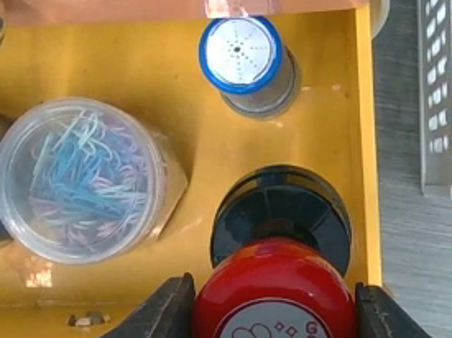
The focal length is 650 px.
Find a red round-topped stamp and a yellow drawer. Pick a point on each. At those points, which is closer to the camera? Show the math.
Red round-topped stamp: at (275, 320), depth ≈ 12.7 cm
Yellow drawer: at (0, 299), depth ≈ 28.2 cm
Comparison: 12.7 < 28.2
Closer to the camera: red round-topped stamp
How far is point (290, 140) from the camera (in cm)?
27.0
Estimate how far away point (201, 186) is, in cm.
27.4
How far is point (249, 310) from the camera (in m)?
0.127
